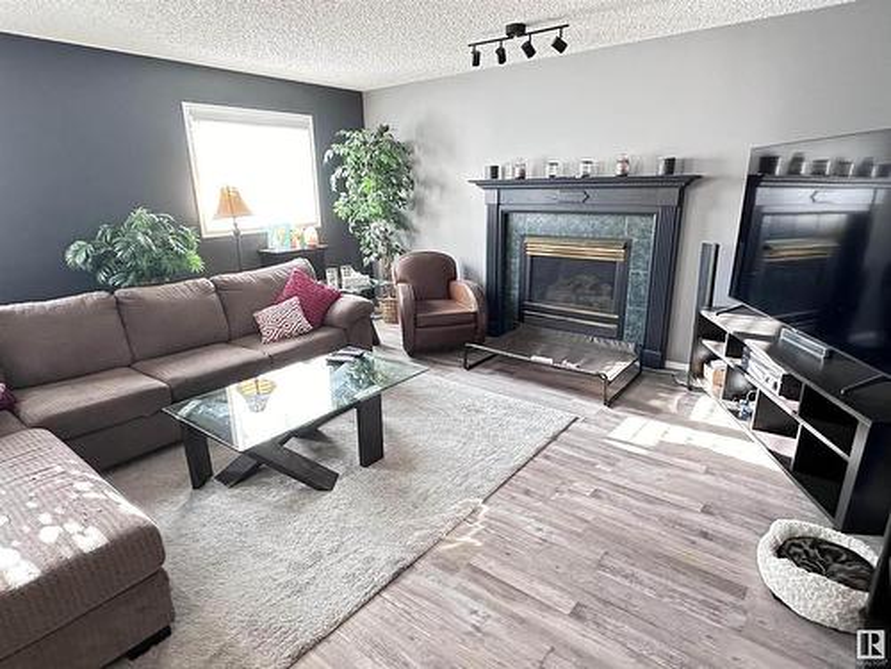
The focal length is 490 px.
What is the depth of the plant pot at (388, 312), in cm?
523.4
